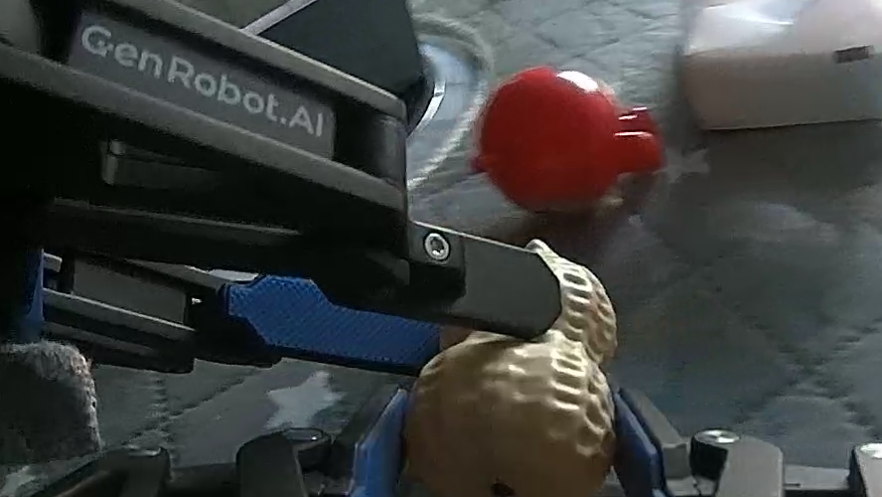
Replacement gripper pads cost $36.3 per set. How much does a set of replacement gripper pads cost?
$36.3 per set
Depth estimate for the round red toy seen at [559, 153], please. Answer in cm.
22.3
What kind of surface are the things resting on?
A grey quilted cloth with stars
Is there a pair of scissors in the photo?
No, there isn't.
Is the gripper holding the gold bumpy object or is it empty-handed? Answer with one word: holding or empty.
Holding
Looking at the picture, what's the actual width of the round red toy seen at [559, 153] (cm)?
5.1
